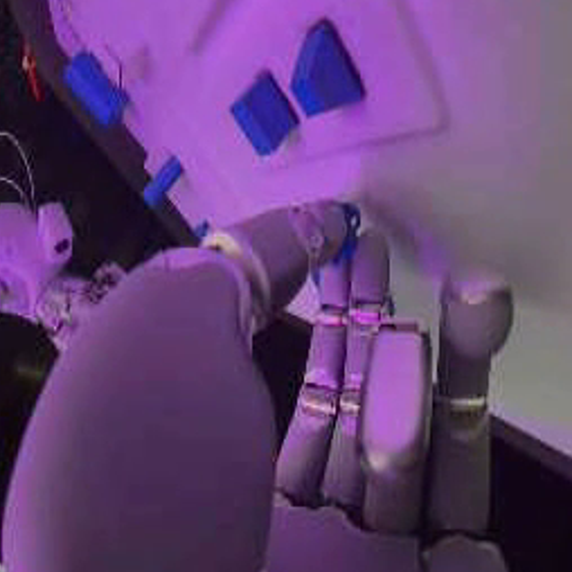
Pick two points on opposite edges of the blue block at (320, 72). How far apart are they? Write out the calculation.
True size ≈ 1.9 cm
Opposite edges: (305, 43), (338, 107)
Size in pixels = √((338 − 305)² + (107 − 43)²) = 72 px
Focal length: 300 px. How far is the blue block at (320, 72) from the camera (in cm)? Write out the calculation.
Depth = focal length × true size ÷ size in pixels = 300 × 1.9 ÷ 72 = 7.9 cm
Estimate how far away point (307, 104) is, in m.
0.080
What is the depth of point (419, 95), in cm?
6.8
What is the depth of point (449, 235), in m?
0.102
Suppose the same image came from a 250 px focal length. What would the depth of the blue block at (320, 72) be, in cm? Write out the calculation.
Depth = focal length × true size ÷ size in pixels = 250 × 1.9 ÷ 72 = 6.6 cm
